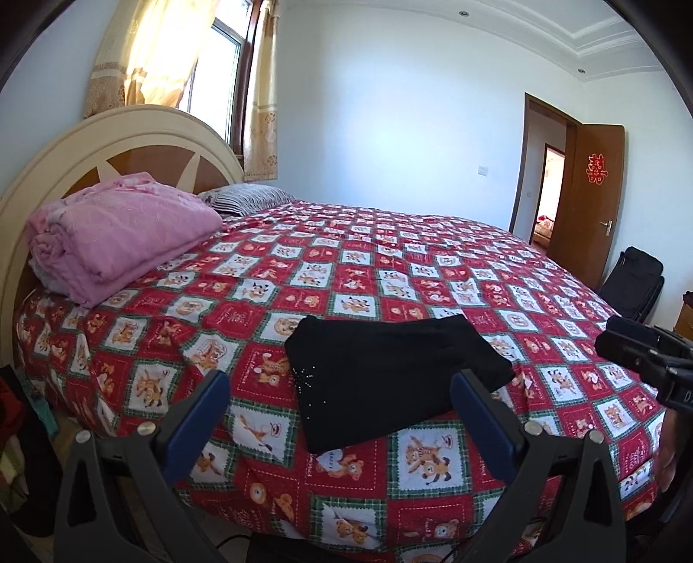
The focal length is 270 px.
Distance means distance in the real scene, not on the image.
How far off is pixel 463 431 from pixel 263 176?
1.961 m

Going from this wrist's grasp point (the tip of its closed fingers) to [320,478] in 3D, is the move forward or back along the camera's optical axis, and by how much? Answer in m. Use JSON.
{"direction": "forward", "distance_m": 0.091}

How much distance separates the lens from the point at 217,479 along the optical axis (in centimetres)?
20.1

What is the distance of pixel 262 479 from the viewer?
204 mm

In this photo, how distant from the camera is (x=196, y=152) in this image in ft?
3.594

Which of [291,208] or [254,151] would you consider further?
[254,151]

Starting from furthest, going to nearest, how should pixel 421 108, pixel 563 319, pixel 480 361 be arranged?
pixel 421 108
pixel 563 319
pixel 480 361

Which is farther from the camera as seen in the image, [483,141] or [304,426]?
[483,141]

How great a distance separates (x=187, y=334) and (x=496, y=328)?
1.815ft

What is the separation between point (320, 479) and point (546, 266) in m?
1.179

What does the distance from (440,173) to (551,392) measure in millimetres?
2413

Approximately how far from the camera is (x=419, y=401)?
283mm

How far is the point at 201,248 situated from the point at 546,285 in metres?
1.108

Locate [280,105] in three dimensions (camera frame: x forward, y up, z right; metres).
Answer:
(2.035, 1.831, -0.559)

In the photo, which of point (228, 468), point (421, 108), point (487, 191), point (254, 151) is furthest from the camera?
point (487, 191)

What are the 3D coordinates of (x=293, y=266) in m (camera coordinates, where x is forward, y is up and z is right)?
(0.649, 0.070, -0.112)

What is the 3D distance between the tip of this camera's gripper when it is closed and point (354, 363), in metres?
0.182

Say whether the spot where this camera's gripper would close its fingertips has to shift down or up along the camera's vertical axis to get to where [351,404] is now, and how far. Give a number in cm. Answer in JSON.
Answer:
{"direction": "down", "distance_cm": 8.4}

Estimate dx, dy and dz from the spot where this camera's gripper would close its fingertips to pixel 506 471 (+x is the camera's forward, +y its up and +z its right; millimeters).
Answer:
(-77, -17, 50)

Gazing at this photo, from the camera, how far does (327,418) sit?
0.847ft

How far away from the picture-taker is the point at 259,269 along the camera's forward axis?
604 millimetres

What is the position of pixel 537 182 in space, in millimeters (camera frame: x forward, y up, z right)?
(3295, 1929, 3409)

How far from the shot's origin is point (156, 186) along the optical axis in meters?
0.616

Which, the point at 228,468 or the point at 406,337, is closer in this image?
the point at 228,468

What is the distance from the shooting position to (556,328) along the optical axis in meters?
0.460

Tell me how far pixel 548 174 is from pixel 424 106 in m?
3.162

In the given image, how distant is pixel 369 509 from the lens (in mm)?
197
